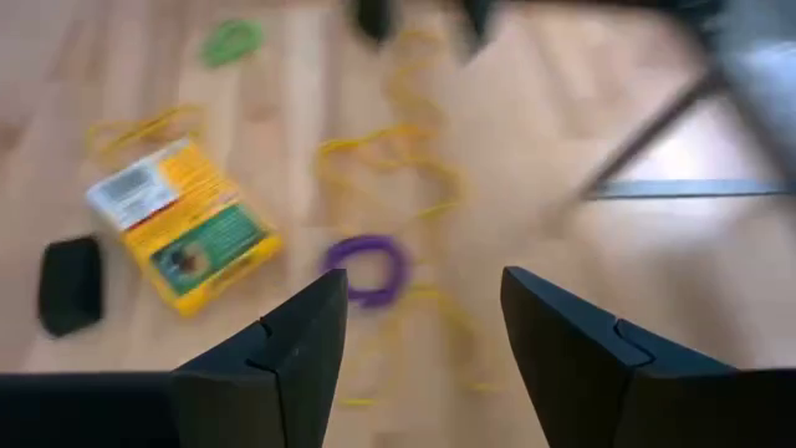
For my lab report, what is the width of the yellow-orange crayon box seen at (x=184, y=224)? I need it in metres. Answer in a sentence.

The yellow-orange crayon box seen at (x=184, y=224) is approximately 0.070m in width.

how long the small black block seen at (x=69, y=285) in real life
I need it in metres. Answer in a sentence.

The physical length of the small black block seen at (x=69, y=285) comes to roughly 0.050m.

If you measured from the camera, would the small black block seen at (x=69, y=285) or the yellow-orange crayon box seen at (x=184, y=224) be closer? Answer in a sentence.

Of the small black block seen at (x=69, y=285) and the yellow-orange crayon box seen at (x=184, y=224), the lower depth value goes to the small black block.

